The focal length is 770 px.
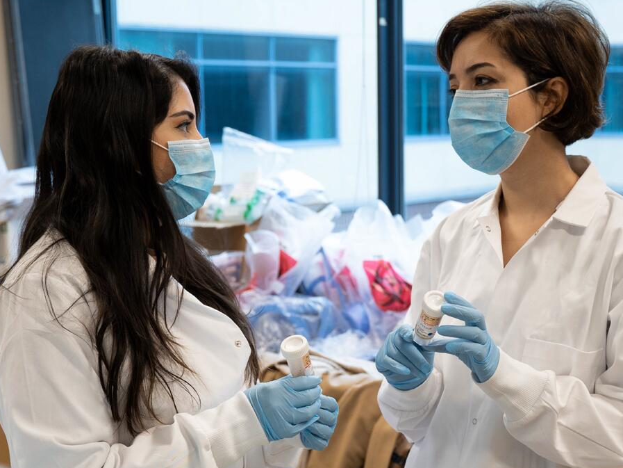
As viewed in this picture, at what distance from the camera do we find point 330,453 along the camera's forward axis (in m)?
2.33

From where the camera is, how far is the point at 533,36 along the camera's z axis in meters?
1.47

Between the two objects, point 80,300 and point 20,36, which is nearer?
point 80,300

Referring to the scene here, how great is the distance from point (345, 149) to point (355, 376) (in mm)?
1840

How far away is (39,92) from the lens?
4.88 metres

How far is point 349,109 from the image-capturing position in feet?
13.0

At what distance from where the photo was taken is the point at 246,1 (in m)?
4.14

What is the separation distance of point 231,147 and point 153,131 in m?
2.25

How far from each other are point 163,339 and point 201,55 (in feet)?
10.7

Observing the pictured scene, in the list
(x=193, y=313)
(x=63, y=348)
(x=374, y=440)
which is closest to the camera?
(x=63, y=348)

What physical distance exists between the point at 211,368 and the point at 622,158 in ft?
7.91

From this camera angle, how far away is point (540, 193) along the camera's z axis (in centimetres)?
153

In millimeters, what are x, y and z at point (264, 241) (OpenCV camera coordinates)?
(-195, 32, 3272)

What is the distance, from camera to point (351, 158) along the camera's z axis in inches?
157

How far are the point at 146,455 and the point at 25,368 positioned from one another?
229 mm

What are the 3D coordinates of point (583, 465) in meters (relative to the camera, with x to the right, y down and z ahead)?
(0.47, 0.40, 1.31)

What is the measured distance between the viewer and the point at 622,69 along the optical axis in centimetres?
316

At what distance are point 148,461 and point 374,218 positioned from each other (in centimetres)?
228

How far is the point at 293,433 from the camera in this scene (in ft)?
4.51

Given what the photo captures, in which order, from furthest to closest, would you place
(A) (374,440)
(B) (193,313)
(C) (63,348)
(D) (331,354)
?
(D) (331,354), (A) (374,440), (B) (193,313), (C) (63,348)

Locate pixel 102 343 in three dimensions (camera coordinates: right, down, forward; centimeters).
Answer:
(-34, 18, 127)

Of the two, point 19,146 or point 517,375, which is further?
point 19,146
